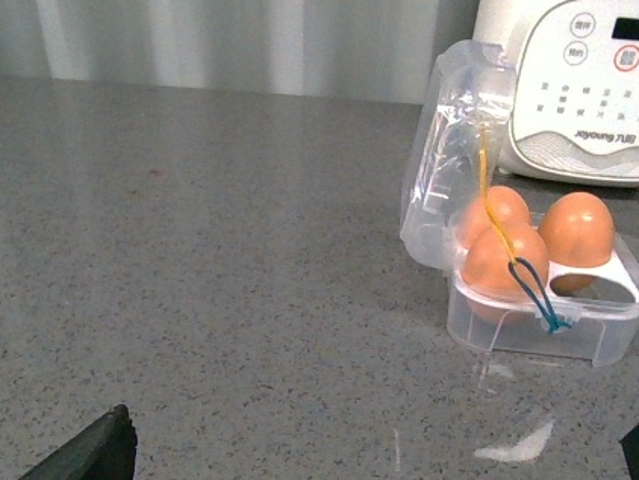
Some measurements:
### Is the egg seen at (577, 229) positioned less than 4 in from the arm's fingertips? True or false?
False

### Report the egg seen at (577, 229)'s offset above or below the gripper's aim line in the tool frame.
2.4 in down

